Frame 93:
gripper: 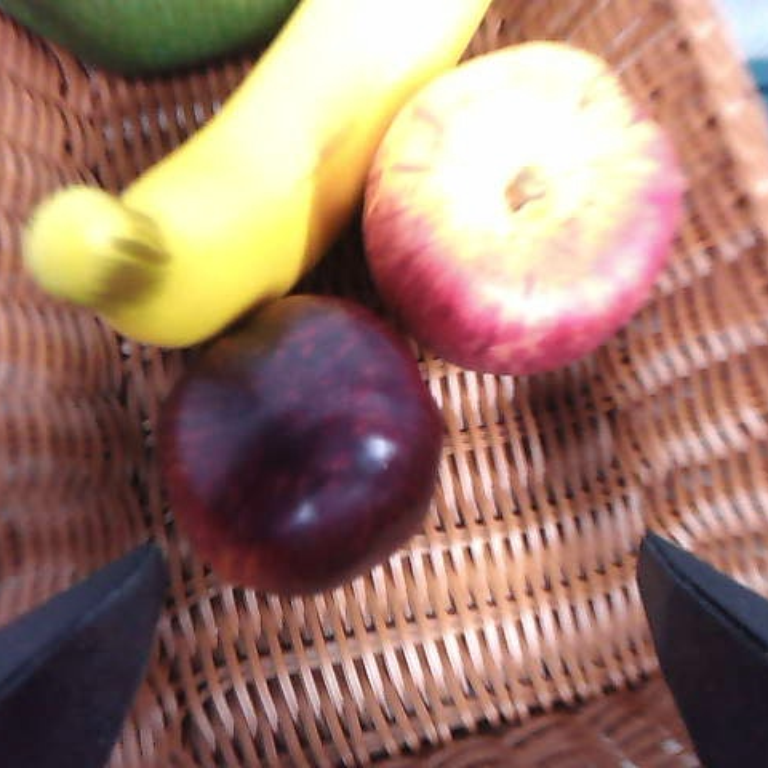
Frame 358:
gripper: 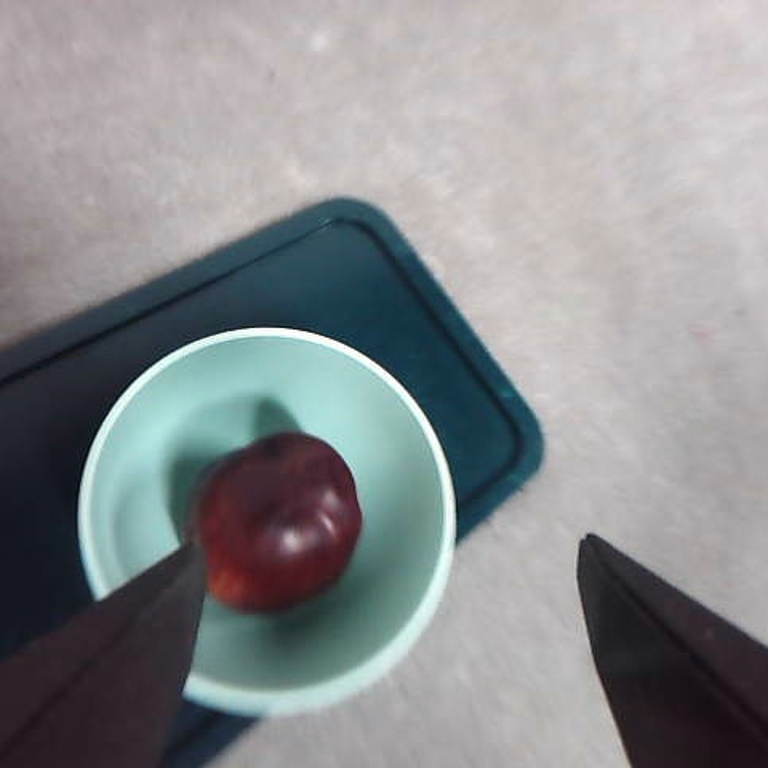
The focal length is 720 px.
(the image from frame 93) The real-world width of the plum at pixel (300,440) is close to 5.6 cm.
